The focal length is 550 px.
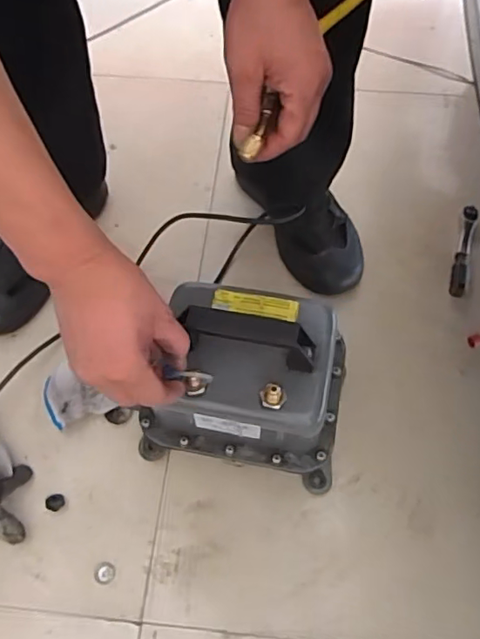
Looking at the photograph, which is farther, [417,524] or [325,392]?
[417,524]

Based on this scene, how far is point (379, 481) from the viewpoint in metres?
0.61

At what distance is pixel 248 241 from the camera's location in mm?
746

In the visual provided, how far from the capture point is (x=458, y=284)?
2.297ft

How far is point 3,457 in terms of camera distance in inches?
23.68

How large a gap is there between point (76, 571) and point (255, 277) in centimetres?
40.5

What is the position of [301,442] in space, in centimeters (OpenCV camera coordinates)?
(5.9, 11.7, 52.0)

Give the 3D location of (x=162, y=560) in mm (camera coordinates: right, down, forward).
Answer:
(-81, 253, 577)

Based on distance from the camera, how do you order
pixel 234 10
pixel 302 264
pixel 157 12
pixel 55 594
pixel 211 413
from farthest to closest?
pixel 157 12 > pixel 302 264 > pixel 55 594 > pixel 211 413 > pixel 234 10

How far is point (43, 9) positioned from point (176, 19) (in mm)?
621

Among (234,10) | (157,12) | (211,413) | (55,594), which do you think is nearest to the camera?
(234,10)

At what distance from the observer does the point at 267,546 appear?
0.58 m

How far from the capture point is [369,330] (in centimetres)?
69.7

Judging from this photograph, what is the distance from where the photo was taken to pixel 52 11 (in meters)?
0.51

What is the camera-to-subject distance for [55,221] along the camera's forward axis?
0.34 metres

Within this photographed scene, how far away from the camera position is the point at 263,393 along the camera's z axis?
0.46 meters

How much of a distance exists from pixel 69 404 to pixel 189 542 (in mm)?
204

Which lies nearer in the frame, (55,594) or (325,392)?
(325,392)

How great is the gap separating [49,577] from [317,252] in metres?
0.48

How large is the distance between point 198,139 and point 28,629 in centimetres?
67.8

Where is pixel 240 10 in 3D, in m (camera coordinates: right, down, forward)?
(0.001, -0.217, 0.381)

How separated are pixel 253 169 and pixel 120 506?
1.609ft

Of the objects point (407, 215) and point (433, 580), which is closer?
point (433, 580)
